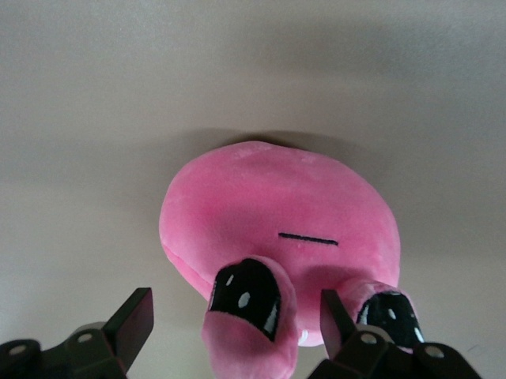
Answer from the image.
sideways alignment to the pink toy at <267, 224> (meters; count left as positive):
-0.02
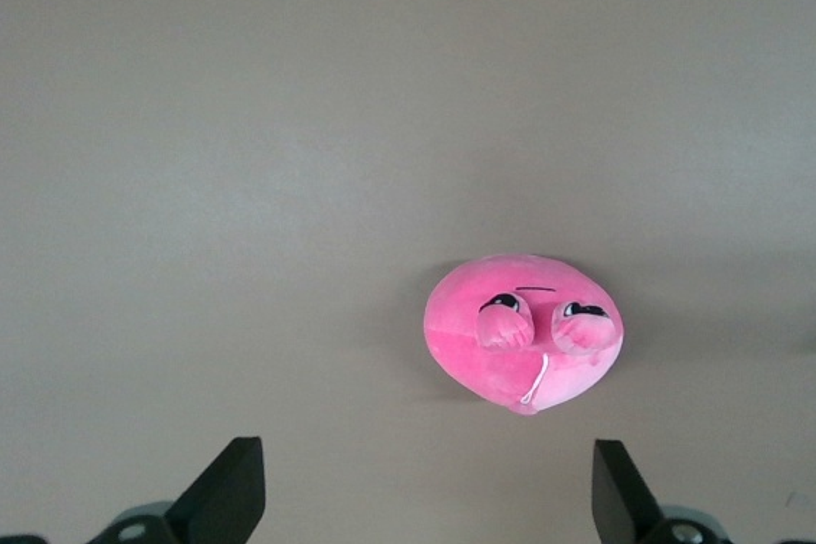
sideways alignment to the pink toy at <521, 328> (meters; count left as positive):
-0.05
